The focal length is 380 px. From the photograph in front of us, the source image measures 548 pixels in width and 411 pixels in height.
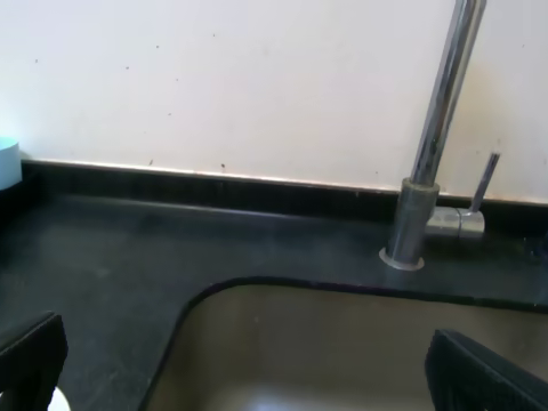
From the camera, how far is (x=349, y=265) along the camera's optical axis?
1.315 ft

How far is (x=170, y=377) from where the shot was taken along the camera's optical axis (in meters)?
0.278

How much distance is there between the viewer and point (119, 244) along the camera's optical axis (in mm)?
404

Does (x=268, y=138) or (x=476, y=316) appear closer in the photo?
(x=476, y=316)

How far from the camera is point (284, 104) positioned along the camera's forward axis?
0.468m

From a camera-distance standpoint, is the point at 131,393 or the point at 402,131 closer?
the point at 131,393

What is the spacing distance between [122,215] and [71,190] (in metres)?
0.097

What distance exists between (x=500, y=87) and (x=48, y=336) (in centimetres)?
50.7

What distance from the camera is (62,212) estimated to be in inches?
18.06

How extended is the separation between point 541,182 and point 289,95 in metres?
0.333

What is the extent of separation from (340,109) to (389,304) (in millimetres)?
238

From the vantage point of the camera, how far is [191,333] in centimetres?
31.3

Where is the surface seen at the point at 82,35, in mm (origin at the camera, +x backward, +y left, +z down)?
(-442, 235, -208)

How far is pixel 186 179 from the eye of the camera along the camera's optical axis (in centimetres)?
48.8

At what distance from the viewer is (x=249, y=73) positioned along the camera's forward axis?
17.91 inches

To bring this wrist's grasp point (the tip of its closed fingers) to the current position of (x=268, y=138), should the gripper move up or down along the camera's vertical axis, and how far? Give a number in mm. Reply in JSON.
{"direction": "up", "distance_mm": 122}

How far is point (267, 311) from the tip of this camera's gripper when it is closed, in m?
0.255

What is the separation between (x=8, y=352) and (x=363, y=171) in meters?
0.464

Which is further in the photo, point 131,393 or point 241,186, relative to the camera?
point 241,186

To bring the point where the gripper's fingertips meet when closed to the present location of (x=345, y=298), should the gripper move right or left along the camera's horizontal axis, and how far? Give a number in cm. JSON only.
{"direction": "right", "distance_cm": 7.6}

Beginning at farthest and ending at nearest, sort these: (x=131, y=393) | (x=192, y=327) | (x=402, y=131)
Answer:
(x=402, y=131) > (x=192, y=327) > (x=131, y=393)

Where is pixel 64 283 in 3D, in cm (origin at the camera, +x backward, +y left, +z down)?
(-34.3, 20.1, 7.5)

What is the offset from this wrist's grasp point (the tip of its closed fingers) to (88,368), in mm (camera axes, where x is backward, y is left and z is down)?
(-167, 130, 84)

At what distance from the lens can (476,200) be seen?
0.393 meters

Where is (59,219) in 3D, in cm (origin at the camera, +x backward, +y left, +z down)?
(-44.2, 26.5, 1.8)

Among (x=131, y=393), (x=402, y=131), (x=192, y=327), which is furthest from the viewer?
(x=402, y=131)

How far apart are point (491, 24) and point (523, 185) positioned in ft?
0.656
